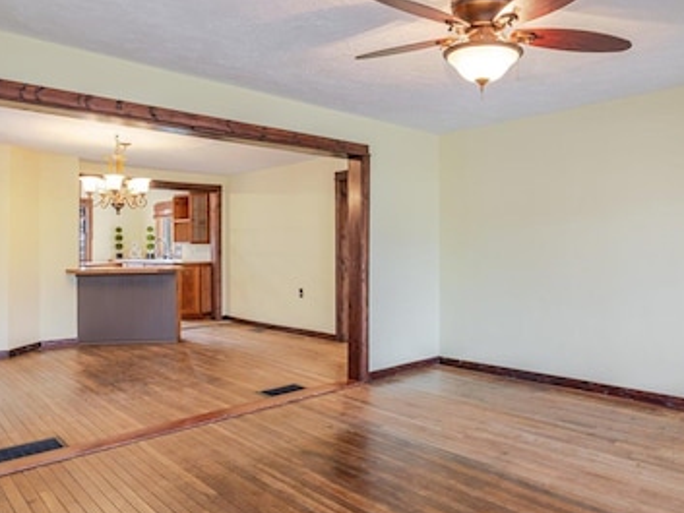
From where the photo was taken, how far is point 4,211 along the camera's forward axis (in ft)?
20.3

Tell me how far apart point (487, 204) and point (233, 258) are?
4.69 metres

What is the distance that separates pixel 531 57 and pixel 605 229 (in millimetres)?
1786

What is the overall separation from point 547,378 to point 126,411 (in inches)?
136

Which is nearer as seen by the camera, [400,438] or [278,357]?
[400,438]

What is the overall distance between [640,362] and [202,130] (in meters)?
3.78

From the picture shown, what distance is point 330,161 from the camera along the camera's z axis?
680 centimetres

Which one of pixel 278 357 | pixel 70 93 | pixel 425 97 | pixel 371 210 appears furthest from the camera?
pixel 278 357

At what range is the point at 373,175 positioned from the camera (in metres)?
4.94

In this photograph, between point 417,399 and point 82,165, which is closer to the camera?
point 417,399

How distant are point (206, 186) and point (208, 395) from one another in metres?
4.62

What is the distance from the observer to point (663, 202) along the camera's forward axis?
388 cm

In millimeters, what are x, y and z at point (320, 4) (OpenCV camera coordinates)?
(-93, -1225, 2563)

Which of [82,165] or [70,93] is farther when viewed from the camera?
[82,165]

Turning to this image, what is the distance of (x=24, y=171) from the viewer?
21.0 feet

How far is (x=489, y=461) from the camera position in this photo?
3022mm

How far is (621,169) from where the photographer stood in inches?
162

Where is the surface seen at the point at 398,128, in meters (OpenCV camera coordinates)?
(0.57, -1.26, 5.14)

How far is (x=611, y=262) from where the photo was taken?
165 inches

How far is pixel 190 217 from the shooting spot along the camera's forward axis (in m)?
9.10

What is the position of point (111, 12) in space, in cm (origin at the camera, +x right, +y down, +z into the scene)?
(-114, -123, 277)

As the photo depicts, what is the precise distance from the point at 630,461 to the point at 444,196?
319cm

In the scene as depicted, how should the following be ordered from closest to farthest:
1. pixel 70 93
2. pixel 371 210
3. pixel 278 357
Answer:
1. pixel 70 93
2. pixel 371 210
3. pixel 278 357
